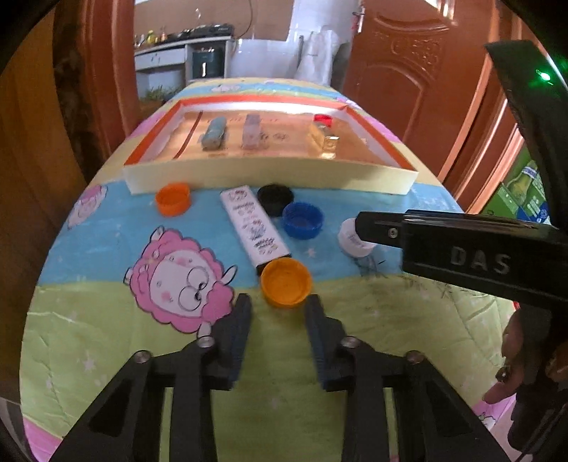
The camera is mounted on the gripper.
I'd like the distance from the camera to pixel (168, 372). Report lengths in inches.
2.4 in
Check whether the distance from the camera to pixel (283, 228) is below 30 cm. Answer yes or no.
yes
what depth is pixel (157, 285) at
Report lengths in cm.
12.5 cm
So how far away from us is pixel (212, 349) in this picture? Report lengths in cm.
7.2 cm
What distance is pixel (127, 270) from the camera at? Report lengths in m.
0.127 m
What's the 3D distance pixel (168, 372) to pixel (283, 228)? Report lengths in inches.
5.0 in
